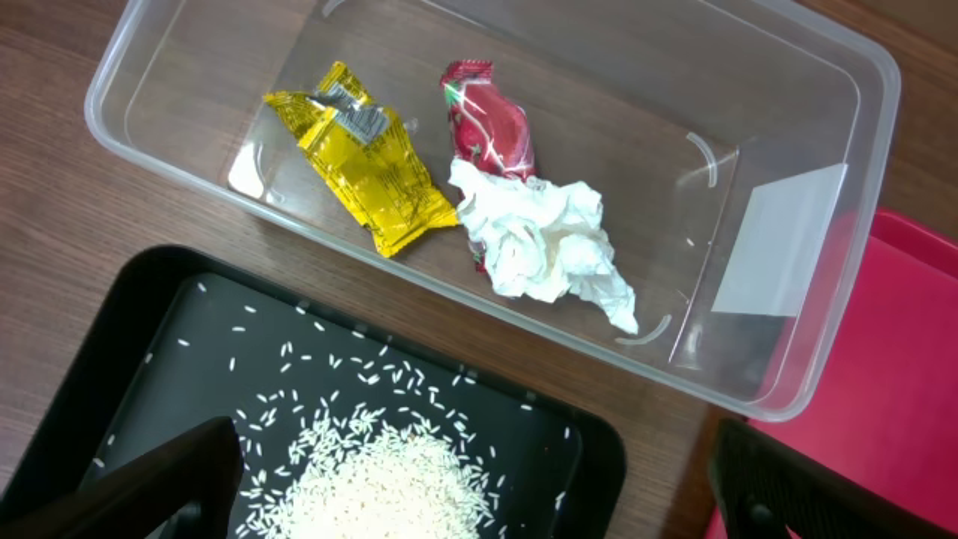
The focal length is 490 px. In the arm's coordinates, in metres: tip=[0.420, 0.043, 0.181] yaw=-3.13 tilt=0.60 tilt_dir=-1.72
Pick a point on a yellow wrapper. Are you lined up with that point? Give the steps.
Yellow wrapper: pixel (354, 139)
Going straight down, the gripper lands at: (441, 373)
Gap right in the image ≈ -0.047 m
Gap up in the image ≈ 0.114 m
Image right, in the arm's axes = (cos(yaw), sin(yaw)) = (cos(-3.13), sin(-3.13)) = (-1.000, -0.012)
Image up, in the arm's axes = (-sin(yaw), cos(yaw)) = (0.012, -1.000)
Move = gap right * image right + gap up * image up = -0.047 * (-1.000, -0.012) + 0.114 * (0.012, -1.000) = (0.048, -0.113) m
Goal = tip + move = (0.420, 0.043) + (0.048, -0.113) = (0.468, -0.070) m
Length of the move = sqrt(0.048^2 + (-0.113)^2) = 0.123 m
Lined up (within 0.02 m)? 0.123 >= 0.02, so no
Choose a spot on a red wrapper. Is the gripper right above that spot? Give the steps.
Red wrapper: pixel (487, 119)
Going straight down, the gripper lands at: (441, 373)
Gap right in the image ≈ 0.020 m
Gap up in the image ≈ 0.137 m
Image right, in the arm's axes = (cos(yaw), sin(yaw)) = (cos(-3.13), sin(-3.13)) = (-1.000, -0.012)
Image up, in the arm's axes = (-sin(yaw), cos(yaw)) = (0.012, -1.000)
Move = gap right * image right + gap up * image up = 0.020 * (-1.000, -0.012) + 0.137 * (0.012, -1.000) = (-0.018, -0.137) m
Goal = tip + move = (0.420, 0.043) + (-0.018, -0.137) = (0.402, -0.094) m
Length of the move = sqrt((-0.018)^2 + (-0.137)^2) = 0.138 m
Lined up (within 0.02 m)? 0.138 >= 0.02, so no
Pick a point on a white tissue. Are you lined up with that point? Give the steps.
White tissue: pixel (533, 219)
Going straight down, the gripper lands at: (441, 373)
Gap right in the image ≈ 0.042 m
Gap up in the image ≈ 0.080 m
Image right, in the arm's axes = (cos(yaw), sin(yaw)) = (cos(-3.13), sin(-3.13)) = (-1.000, -0.012)
Image up, in the arm's axes = (-sin(yaw), cos(yaw)) = (0.012, -1.000)
Move = gap right * image right + gap up * image up = 0.042 * (-1.000, -0.012) + 0.080 * (0.012, -1.000) = (-0.041, -0.081) m
Goal = tip + move = (0.420, 0.043) + (-0.041, -0.081) = (0.379, -0.038) m
Length of the move = sqrt((-0.041)^2 + (-0.081)^2) = 0.091 m
Lined up (within 0.02 m)? 0.091 >= 0.02, so no
